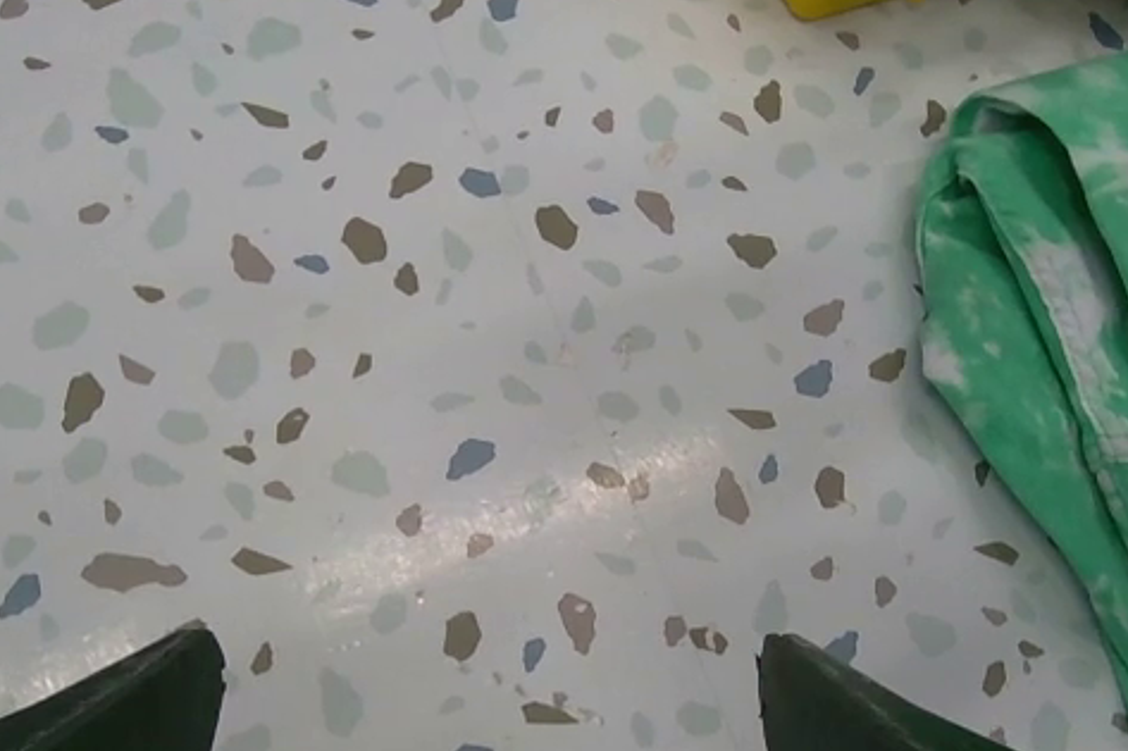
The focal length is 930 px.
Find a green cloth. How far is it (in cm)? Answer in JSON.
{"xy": [1114, 373], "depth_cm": 33.4}
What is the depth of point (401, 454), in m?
0.32
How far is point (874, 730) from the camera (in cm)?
10.2
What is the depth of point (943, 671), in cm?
33.2
